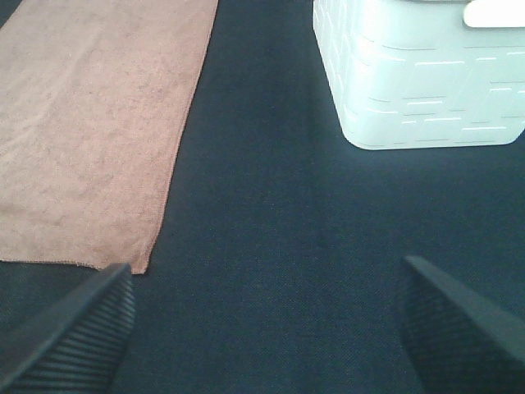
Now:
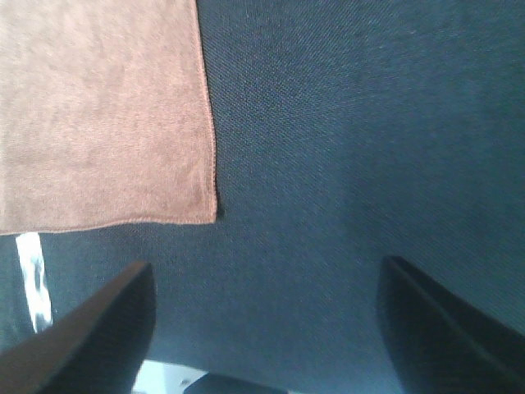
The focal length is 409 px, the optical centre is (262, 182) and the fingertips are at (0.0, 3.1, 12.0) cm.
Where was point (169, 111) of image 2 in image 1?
[135, 206]
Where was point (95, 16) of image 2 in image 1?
[106, 148]
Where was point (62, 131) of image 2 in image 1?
[46, 200]
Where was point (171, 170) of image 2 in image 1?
[121, 239]
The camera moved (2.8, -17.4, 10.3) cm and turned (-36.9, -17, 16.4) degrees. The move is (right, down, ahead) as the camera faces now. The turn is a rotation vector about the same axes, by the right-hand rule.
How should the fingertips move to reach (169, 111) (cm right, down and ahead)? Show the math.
Match in image 1: (135, 206)
Lens distortion: small
Without the rotation = (135, 206) rotated by (36.9, 17, -16.4) degrees = (224, -56)
Disparity in y = -56 - 111 = -167 px
Pixels from centre = -56 - 182 = -238 px
Depth = (focal length × move down - pixels from centre × move ahead) / disparity = (409 × (-17.4) - (-238) × 10.3) / (-167) = (-7116.6 - (-2451.4)) / (-167) = -4665.2 / (-167) = 27.9 cm
Right of the camera = (x - centre x) × depth / focal length = (169 - 262) × 27.9 / 409 = -6.3 cm
Down from the camera = (y - centre y) × depth / focal length = (111 - 182) × 27.9 / 409 = -4.8 cm
Offset = (right, down, depth) - fingertips = (-6.3, -4.8, 27.9) - (0.0, 3.1, 12.0) = (-6.3, -7.9, 15.9) cm
Is that point where the fingertips would close? no
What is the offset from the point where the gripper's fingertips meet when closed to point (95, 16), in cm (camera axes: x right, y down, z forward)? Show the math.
Match in image 1: (106, 148)
Lens distortion: small
Without the rotation = (106, 148) rotated by (36.9, 17, -16.4) degrees = (167, -117)
Disparity in y = -117 - 16 = -133 px
Pixels from centre = -117 - 182 = -299 px
Depth = (focal length × move down - pixels from centre × move ahead) / disparity = (409 × (-17.4) - (-299) × 10.3) / (-133) = (-7116.6 - (-3079.7)) / (-133) = -4036.9 / (-133) = 30.4 cm
Right of the camera ≈ -12.3 cm
Down from the camera ≈ -12.2 cm
Offset = (right, down, depth) - fingertips = (-12.3, -12.2, 30.4) - (0.0, 3.1, 12.0) = (-12.3, -15.3, 18.4) cm
Is that point where the fingertips would close? no
